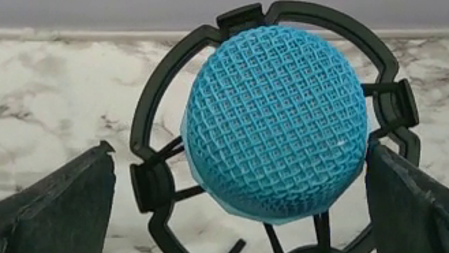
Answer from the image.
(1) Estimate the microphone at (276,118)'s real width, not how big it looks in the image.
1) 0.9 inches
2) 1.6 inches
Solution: 2) 1.6 inches
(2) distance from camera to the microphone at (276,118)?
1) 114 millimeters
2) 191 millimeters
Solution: 1) 114 millimeters
